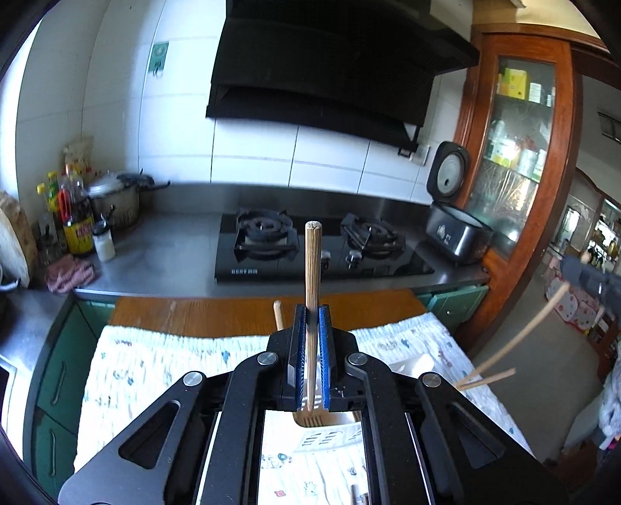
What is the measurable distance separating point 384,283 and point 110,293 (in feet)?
2.56

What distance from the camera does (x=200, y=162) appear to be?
0.83m

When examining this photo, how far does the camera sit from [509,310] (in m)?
0.93

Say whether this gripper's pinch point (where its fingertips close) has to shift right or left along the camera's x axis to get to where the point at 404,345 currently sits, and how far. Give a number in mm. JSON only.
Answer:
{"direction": "right", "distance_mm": 202}

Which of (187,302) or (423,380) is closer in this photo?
(423,380)

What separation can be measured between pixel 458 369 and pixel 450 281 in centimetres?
44.0

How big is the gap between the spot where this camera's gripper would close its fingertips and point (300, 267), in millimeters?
571

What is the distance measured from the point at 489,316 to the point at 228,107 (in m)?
1.43

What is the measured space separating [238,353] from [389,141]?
3.189 feet

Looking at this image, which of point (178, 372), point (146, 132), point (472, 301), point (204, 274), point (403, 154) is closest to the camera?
point (178, 372)

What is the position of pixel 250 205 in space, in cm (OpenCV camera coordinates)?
(-26.0, -19.1, 96.3)

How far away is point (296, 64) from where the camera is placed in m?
0.65

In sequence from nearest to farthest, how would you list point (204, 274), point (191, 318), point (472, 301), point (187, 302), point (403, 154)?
point (191, 318) → point (187, 302) → point (204, 274) → point (472, 301) → point (403, 154)

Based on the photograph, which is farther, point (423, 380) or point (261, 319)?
point (261, 319)

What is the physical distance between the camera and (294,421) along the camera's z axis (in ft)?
0.61

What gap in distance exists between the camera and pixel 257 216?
2.762ft

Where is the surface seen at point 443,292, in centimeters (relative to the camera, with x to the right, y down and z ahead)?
(48.5, 15.4, 78.9)

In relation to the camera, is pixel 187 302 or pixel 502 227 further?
pixel 502 227

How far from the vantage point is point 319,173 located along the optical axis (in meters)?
1.00

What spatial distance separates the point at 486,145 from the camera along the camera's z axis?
36.12 inches

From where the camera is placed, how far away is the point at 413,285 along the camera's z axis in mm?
733

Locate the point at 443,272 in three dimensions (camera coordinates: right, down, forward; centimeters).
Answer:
(51.2, 8.3, 84.0)

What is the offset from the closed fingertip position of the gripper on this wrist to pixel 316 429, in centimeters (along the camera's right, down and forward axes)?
(0.3, 13.6, 5.3)

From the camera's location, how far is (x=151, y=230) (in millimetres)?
713

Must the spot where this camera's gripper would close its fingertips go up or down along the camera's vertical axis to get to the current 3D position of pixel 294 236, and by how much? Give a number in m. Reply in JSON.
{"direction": "up", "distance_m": 0.081}

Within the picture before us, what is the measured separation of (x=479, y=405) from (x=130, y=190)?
3.821 ft

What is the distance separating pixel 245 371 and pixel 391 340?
0.48m
